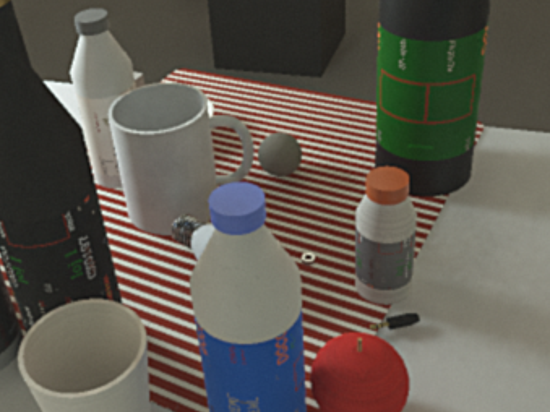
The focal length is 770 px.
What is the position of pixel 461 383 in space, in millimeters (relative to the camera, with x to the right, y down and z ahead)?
(127, 122, 556)

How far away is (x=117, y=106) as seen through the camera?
676 millimetres

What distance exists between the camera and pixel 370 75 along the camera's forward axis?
8.096 ft

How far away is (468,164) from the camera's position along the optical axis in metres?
0.72

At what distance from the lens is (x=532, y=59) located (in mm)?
2485

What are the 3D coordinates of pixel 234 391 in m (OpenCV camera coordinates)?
(-0.025, 0.110, 0.462)

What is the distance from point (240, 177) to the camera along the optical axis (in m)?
0.71

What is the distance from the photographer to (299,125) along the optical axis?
0.83m

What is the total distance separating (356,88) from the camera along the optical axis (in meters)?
2.41

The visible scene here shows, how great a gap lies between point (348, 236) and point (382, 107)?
0.12 metres

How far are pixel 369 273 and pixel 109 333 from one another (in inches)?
8.28

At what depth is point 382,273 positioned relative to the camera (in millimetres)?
596

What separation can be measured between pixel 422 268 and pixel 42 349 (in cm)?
31.9

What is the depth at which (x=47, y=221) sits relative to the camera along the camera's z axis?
0.47 meters

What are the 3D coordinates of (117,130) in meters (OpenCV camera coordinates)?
(-0.134, -0.064, 0.641)
